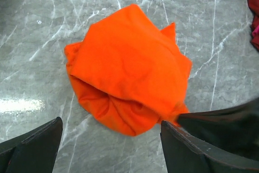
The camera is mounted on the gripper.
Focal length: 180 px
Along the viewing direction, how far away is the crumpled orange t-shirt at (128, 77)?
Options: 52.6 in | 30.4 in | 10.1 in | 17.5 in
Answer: 10.1 in
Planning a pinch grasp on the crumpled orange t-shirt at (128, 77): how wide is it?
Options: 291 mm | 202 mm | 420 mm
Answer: 202 mm
